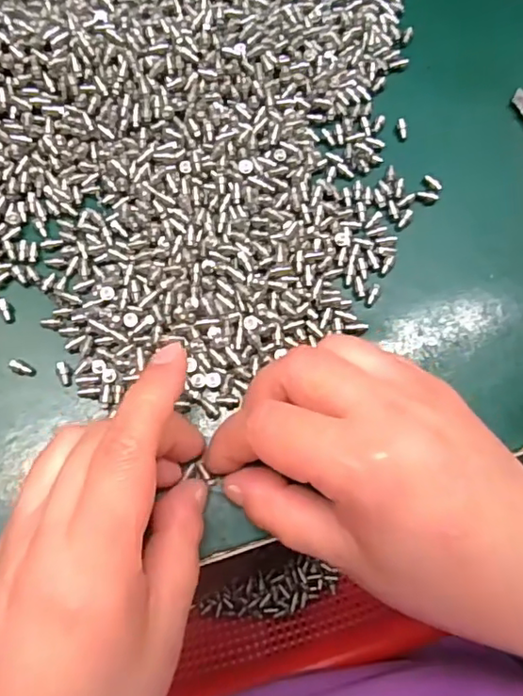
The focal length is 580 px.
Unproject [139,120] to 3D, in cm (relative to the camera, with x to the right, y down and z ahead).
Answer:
(-5.7, -10.8, 26.1)

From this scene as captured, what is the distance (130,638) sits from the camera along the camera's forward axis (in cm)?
17.6

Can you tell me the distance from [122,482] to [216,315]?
89 millimetres

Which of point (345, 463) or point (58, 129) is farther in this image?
point (58, 129)

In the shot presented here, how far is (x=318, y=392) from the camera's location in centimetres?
20.4

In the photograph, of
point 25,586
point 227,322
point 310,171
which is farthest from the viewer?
point 310,171

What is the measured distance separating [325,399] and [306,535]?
0.165ft

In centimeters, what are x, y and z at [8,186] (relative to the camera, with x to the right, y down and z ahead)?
(-11.8, -7.6, 25.7)

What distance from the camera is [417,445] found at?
18.5 cm

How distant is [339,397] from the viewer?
200 mm

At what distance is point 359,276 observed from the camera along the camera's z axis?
26.2cm

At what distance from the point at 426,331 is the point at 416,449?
0.294ft

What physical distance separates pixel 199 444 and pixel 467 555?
0.103m

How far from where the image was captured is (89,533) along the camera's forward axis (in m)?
0.173

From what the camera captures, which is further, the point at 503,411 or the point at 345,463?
the point at 503,411

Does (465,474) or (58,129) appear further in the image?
(58,129)

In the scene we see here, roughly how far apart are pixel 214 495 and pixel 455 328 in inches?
5.05

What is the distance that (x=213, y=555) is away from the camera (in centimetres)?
23.8

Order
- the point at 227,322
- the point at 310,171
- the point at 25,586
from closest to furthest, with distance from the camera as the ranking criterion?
the point at 25,586 < the point at 227,322 < the point at 310,171

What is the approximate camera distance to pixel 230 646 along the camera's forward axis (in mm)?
349

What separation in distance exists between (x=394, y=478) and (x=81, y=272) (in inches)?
6.31

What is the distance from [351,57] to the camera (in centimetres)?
28.7

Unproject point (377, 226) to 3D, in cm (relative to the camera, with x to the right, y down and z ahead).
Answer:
(5.4, -5.8, 26.8)
